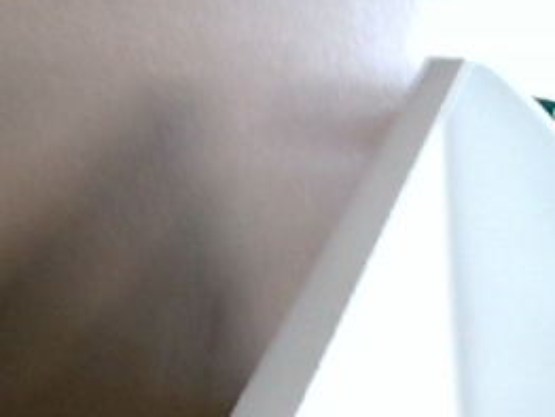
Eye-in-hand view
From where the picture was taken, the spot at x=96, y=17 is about 21.7 centimetres away.
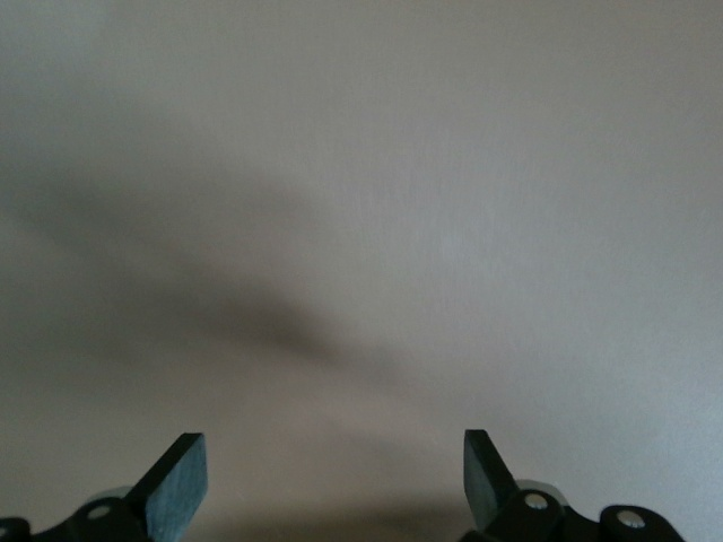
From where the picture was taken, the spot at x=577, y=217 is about 24.4 centimetres away.
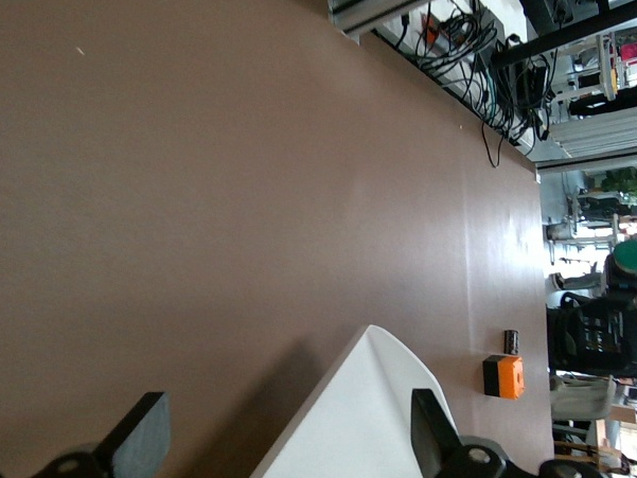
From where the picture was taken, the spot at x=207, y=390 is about 35.5 centimetres away.
